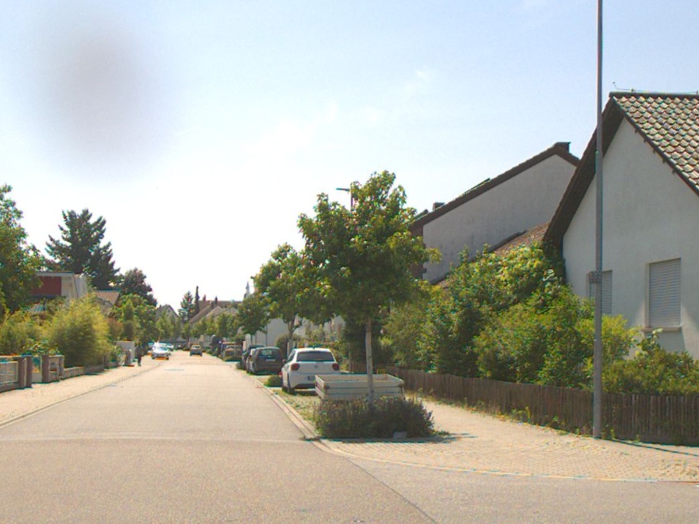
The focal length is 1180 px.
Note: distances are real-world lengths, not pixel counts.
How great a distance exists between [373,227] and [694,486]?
8802 millimetres

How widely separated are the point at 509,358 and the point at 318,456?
10173 mm

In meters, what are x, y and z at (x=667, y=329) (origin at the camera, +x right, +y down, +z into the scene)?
(6.56, 1.34, 24.58)

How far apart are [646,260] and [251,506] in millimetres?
16272

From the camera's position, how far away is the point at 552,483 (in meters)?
14.3

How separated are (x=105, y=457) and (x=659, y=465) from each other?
25.5ft

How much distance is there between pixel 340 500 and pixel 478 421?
1365cm

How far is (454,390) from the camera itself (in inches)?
1216

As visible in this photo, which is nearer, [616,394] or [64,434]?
[616,394]

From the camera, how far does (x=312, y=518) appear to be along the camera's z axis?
10582 mm

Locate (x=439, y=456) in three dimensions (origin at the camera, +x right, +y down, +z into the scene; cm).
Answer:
(136, 278, 1768)

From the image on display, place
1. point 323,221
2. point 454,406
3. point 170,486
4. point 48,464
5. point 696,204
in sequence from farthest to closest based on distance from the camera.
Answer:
point 454,406, point 696,204, point 323,221, point 48,464, point 170,486

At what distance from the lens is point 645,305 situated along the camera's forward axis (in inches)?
1009

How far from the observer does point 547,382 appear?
81.3 feet

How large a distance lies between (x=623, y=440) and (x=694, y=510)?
797 centimetres

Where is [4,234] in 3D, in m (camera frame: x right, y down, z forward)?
(-18.37, -1.41, 62.53)

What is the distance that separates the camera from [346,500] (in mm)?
11794

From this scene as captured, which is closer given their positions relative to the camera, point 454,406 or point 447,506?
point 447,506

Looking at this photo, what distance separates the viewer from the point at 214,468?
49.2ft

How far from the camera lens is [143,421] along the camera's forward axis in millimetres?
24923

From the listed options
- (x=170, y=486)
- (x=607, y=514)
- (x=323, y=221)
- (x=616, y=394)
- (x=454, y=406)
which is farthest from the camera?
(x=454, y=406)

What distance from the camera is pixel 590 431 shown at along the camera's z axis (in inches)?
802

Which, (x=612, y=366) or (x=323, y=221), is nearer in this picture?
(x=323, y=221)
